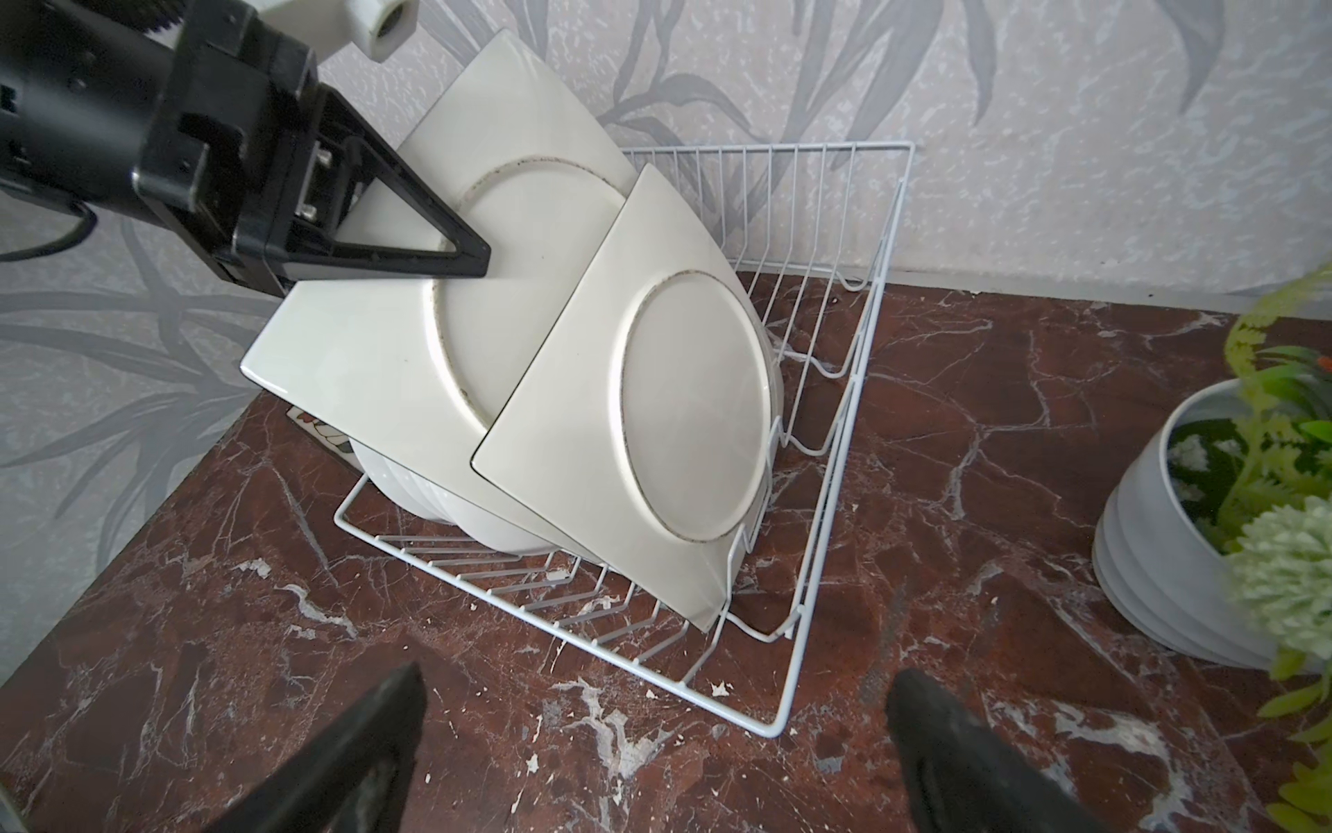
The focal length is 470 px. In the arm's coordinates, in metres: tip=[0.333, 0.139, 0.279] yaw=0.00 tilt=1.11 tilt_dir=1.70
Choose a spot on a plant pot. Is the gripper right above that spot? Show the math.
Plant pot: pixel (1163, 577)
Going straight down, the gripper lands at: (748, 753)
Gap right in the picture ≈ 0.226 m
Gap up in the picture ≈ 0.065 m
Picture right, in the arm's axes = (cos(yaw), sin(yaw)) = (cos(0.00), sin(0.00)) = (1.000, 0.000)
Picture up, in the arm's axes = (-sin(yaw), cos(yaw)) = (0.000, 1.000)
Move = gap right · picture right + gap up · picture up = 0.226 · (1.000, 0.000) + 0.065 · (0.000, 1.000) = (0.226, 0.065) m
Target = tip + move = (0.333, 0.139) + (0.226, 0.065) = (0.559, 0.204) m
Distance to move = √(0.226² + 0.065²) = 0.235 m
Lined up (within 0.02 m)? 0.235 ≥ 0.02, so no
